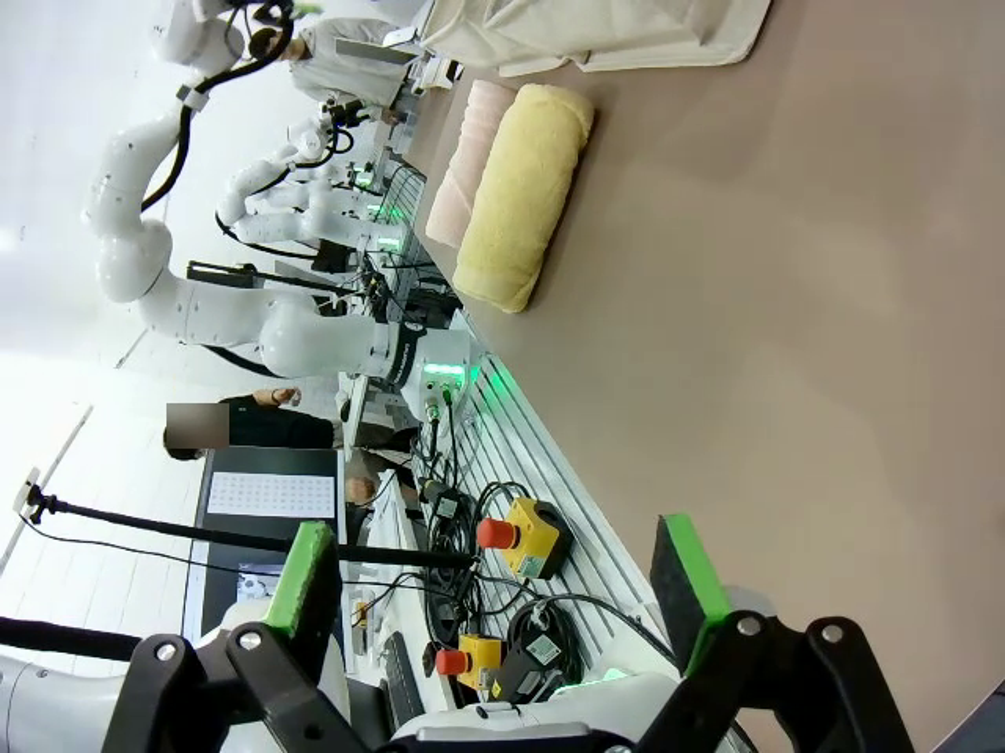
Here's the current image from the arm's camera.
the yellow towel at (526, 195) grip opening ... 82 millimeters
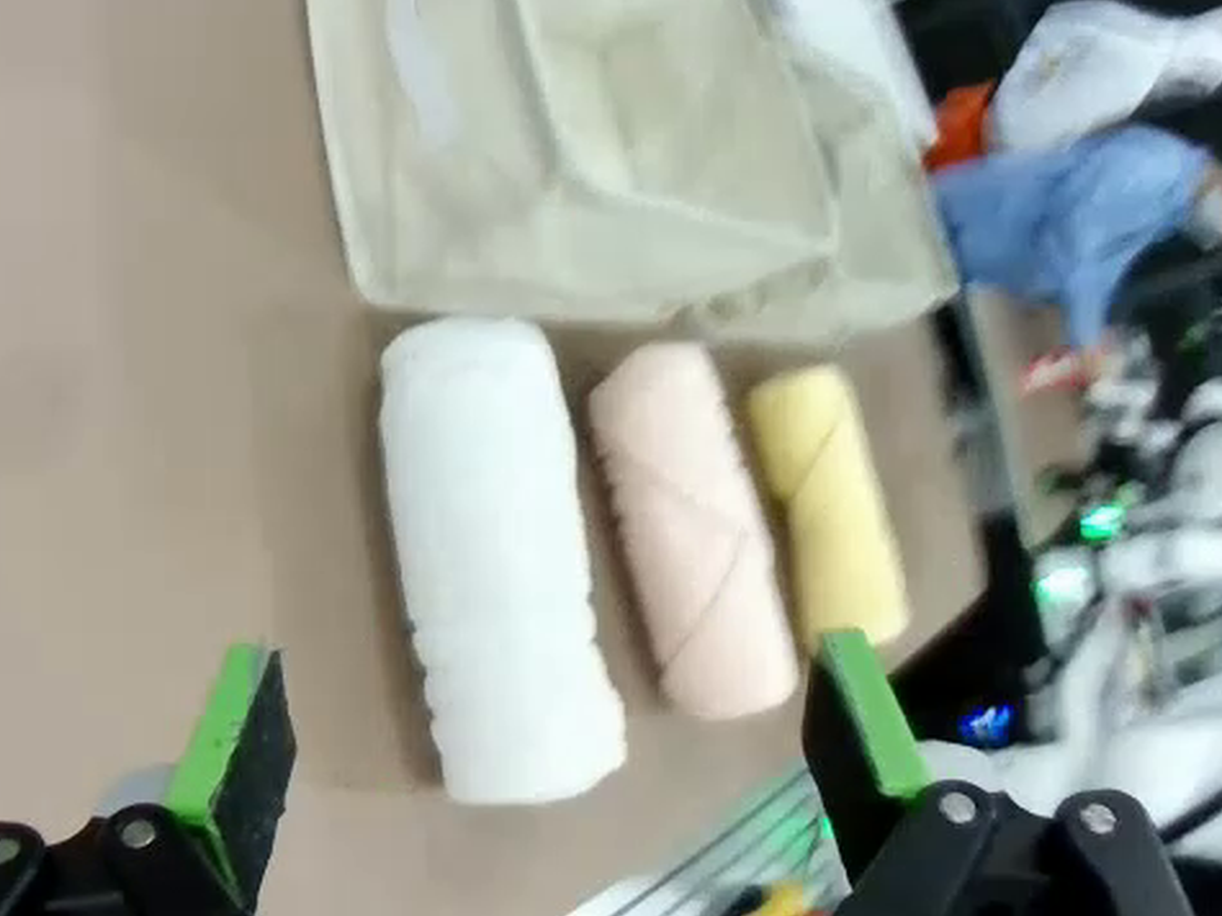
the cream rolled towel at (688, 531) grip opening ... 83 millimeters
